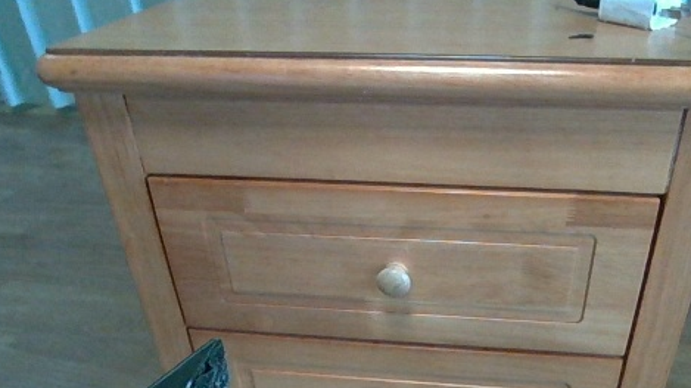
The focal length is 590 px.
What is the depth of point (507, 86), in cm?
35.5
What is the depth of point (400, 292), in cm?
44.7
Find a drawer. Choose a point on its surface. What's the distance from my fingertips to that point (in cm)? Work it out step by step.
Where the fingertips would meet: pixel (454, 354), depth ≈ 10.0 cm
Drawer: pixel (501, 267), depth ≈ 44.0 cm
Ahead = object depth - fingertip depth = 44.0 - 10.0 = 34.0 cm
Right of the fingertips ≈ 6.2 cm
Down from the fingertips ≈ 1.1 cm
Straight-line distance = √(ahead² + right² + down²) = √(34.0² + 6.2² + 1.1²) = 34.6 cm
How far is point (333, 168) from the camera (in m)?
0.41
